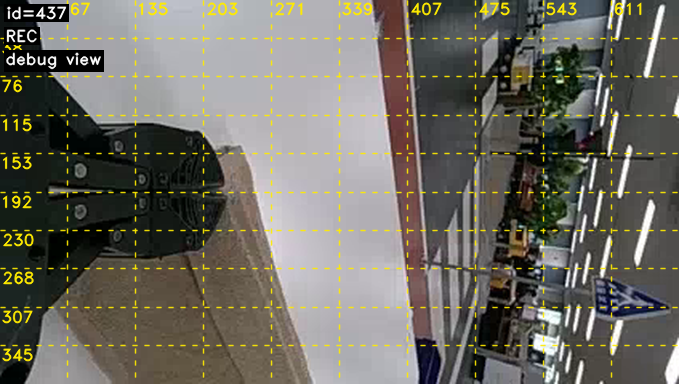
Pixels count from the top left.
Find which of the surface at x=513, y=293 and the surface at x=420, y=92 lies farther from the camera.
surface at x=513, y=293

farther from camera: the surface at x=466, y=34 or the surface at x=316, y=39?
surface at x=466, y=34

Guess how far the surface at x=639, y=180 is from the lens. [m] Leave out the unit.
6.24

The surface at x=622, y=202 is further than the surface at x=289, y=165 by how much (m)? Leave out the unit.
6.79

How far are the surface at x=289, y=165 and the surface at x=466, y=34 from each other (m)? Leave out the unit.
5.20

